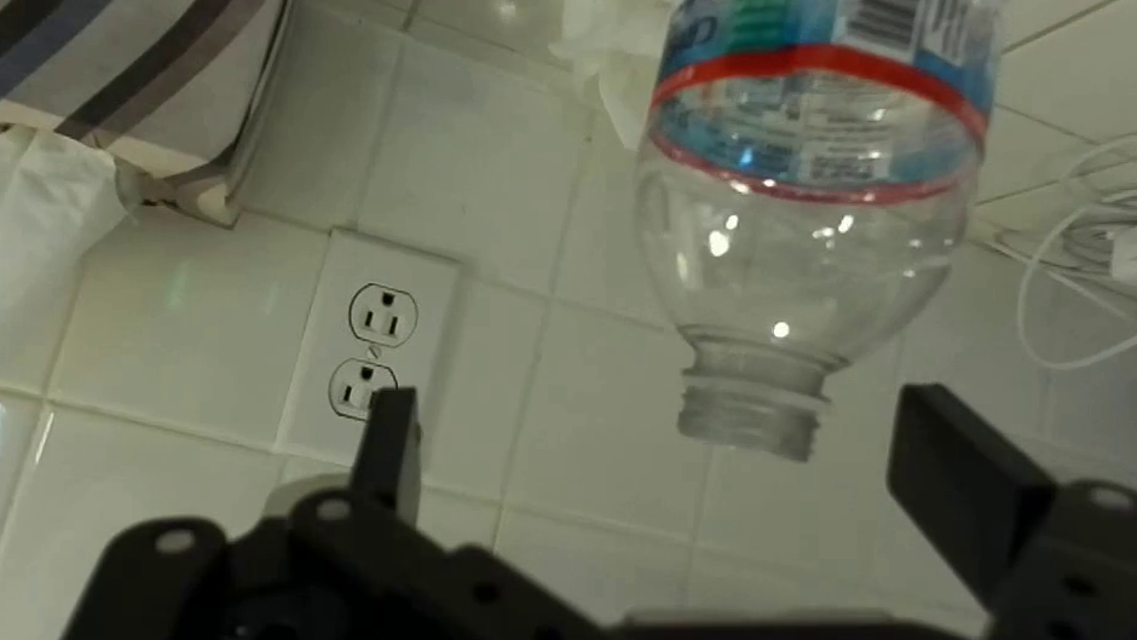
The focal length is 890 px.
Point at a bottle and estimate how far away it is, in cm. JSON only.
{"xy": [825, 84], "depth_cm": 14.8}
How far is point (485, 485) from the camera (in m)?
0.45
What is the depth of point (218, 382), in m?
0.42
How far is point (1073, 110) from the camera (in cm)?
38.7
